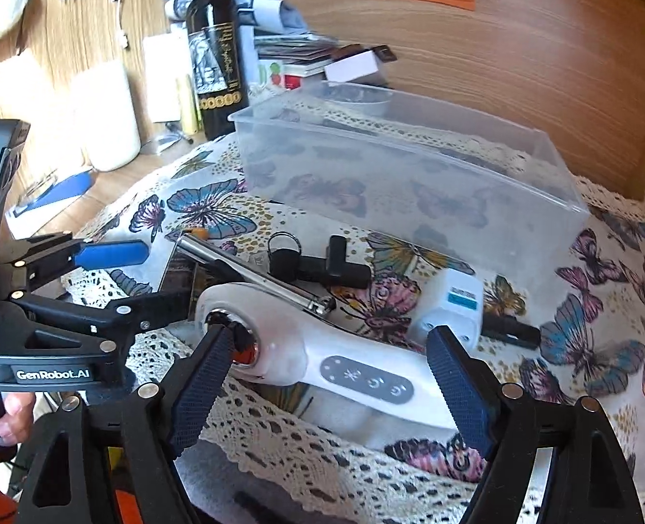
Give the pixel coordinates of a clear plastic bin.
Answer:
[409,167]

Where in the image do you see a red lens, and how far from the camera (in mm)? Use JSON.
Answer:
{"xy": [246, 352], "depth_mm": 119}

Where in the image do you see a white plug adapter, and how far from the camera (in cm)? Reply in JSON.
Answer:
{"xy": [453, 307], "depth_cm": 12.3}

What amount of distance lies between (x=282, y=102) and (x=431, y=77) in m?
0.250

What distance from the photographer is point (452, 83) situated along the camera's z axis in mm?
344

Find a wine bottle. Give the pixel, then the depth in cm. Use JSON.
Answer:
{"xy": [216, 46], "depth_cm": 27.5}

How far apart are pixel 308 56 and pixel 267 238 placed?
27.0 cm

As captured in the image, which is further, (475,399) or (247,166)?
(247,166)

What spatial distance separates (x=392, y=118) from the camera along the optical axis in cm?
32.6

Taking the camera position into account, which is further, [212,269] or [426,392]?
[212,269]

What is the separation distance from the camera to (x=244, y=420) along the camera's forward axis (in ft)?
0.392

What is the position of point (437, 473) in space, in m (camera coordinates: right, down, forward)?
(0.049, 0.093, 0.100)

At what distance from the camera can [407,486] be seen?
0.315ft

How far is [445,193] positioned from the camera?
0.543 ft

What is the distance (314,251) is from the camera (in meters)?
0.202

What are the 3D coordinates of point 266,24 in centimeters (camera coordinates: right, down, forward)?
(-7.8, -31.8, 30.4)

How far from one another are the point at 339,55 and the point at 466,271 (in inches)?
12.61

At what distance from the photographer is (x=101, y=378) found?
80mm

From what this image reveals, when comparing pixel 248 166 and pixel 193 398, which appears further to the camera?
pixel 248 166

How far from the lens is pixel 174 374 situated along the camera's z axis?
7.6cm

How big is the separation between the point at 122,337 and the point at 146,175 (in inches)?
11.29

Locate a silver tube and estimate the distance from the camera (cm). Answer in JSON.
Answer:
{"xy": [250, 273], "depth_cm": 15.8}
